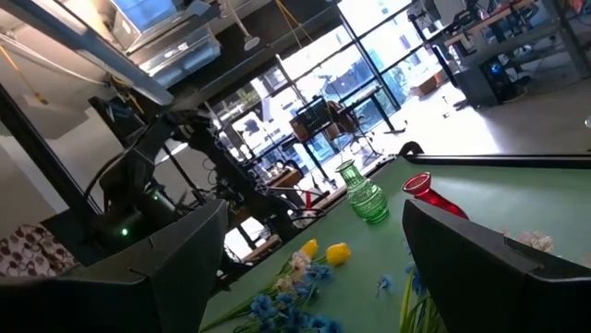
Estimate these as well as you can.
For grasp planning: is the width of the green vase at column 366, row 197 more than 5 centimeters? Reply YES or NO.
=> YES
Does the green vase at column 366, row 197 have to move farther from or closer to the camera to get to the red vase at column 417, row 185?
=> closer
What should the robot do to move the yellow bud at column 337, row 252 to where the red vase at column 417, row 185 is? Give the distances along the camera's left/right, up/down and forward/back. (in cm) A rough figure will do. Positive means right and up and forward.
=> (+9, +13, -13)
